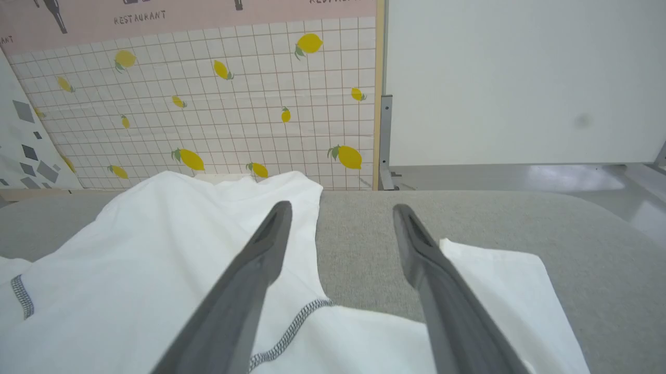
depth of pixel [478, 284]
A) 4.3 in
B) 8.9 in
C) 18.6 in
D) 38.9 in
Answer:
B
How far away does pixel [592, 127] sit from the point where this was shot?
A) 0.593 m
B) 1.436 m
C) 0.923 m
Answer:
C
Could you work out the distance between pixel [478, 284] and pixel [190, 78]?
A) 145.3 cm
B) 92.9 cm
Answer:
B
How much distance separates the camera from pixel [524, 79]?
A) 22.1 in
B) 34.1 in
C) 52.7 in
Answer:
B
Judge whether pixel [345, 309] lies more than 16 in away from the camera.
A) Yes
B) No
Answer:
B
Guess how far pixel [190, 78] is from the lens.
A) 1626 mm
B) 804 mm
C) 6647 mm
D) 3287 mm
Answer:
B
